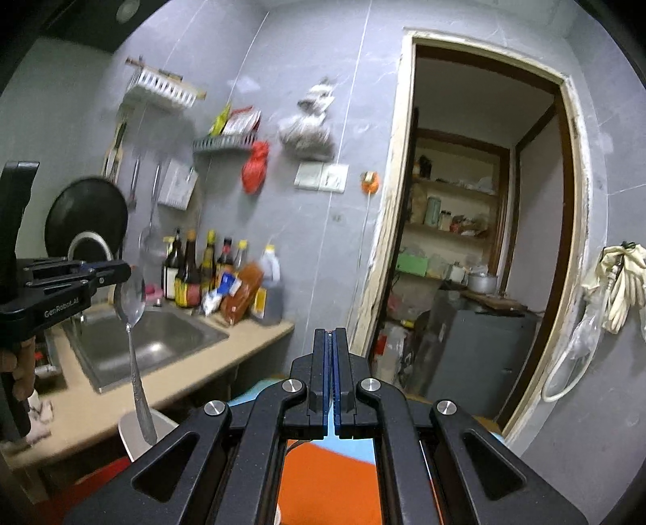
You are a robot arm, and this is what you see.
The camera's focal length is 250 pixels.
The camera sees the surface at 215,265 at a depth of 866 mm.
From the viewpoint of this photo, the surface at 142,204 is 681 mm away.
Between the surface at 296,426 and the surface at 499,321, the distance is 1202 mm.
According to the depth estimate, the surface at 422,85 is 1237 mm from the camera.
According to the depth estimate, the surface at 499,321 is 927 mm from the camera.
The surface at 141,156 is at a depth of 612 mm.
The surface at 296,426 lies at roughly 63 mm from the camera.
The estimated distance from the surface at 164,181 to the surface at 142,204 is 120 mm.
